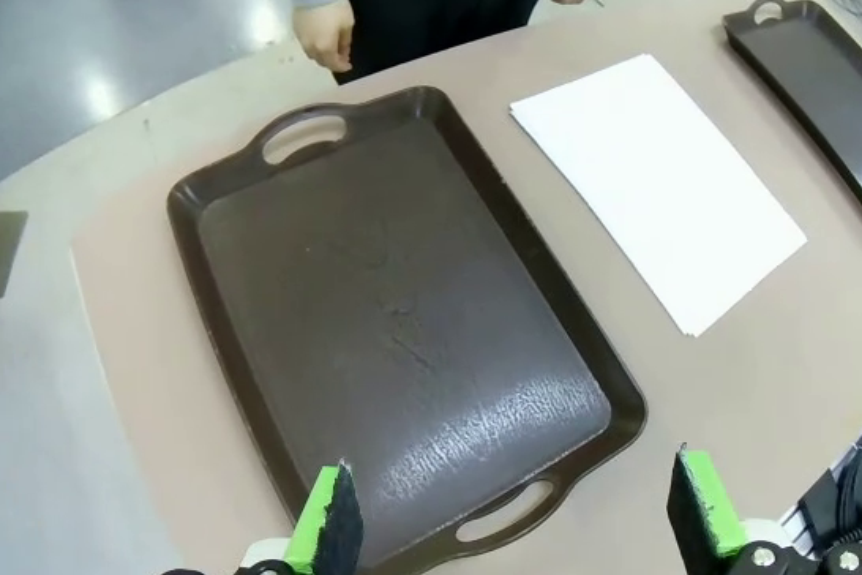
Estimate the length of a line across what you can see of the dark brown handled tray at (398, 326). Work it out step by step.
Physical size: about 28.8 cm
Edge pixels: (248, 423), (540, 238)
Size in the image = sqrt((540 - 248)^2 + (423 - 238)^2) = 346 px
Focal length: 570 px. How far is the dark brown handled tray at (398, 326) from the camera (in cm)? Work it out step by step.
Depth = focal length * physical size / size in the image = 570 * 28.8 / 346 = 47.4 cm
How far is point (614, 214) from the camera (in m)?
0.55
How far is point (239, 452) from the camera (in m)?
0.41
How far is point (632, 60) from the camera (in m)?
0.64
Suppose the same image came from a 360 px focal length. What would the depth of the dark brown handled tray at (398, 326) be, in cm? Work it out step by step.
Depth = focal length * physical size / size in the image = 360 * 28.8 / 346 = 30.0 cm
